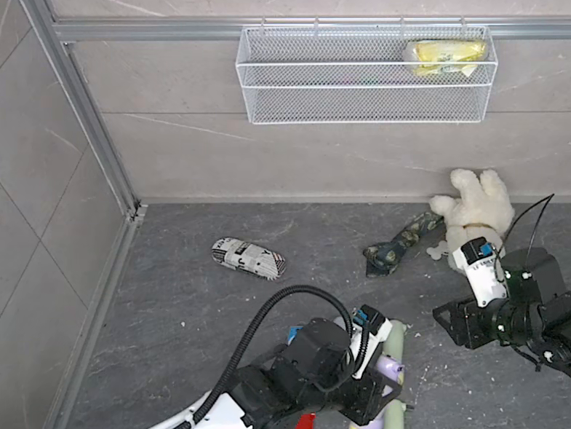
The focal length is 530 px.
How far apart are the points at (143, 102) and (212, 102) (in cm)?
14.4
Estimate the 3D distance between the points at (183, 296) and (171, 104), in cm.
38.8
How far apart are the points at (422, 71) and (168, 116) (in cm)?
53.6
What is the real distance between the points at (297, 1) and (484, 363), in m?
0.723
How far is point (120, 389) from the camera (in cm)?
95.4
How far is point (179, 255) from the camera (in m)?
1.142
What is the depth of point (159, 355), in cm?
98.3
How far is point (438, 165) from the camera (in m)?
1.189
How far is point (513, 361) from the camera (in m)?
0.979
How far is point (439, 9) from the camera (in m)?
0.924
